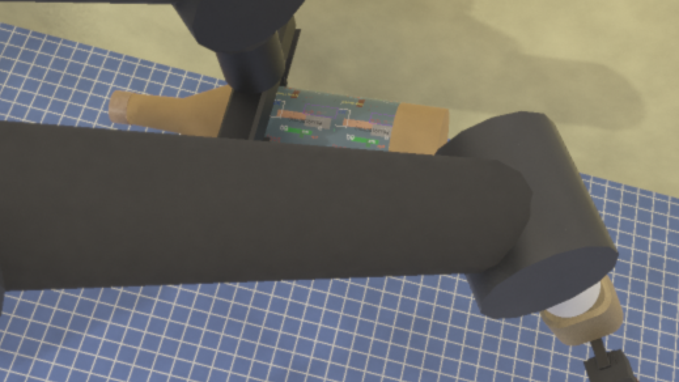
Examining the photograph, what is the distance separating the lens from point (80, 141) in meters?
0.415

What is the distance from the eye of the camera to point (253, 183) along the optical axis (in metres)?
0.463

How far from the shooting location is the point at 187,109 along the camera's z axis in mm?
937

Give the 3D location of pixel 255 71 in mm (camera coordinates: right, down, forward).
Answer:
(-64, -92, 819)

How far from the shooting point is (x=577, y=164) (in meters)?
1.104

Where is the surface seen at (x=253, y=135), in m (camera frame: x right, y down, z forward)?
(-0.068, -0.044, 0.833)

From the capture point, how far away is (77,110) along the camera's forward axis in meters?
1.080

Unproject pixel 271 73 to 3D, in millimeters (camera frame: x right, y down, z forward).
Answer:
(-53, -91, 832)

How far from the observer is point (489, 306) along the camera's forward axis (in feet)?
2.048

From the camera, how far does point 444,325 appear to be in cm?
100.4

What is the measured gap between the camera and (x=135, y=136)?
44.2 centimetres

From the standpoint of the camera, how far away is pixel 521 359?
996 mm
